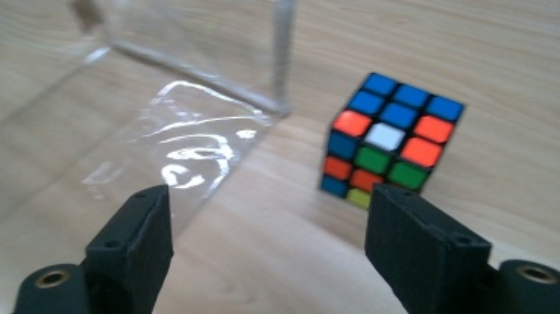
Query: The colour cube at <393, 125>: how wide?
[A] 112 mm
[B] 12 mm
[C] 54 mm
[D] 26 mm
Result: [C]
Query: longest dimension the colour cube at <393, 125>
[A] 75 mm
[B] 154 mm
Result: [A]
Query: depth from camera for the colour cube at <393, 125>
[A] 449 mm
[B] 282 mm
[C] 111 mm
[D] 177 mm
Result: [D]
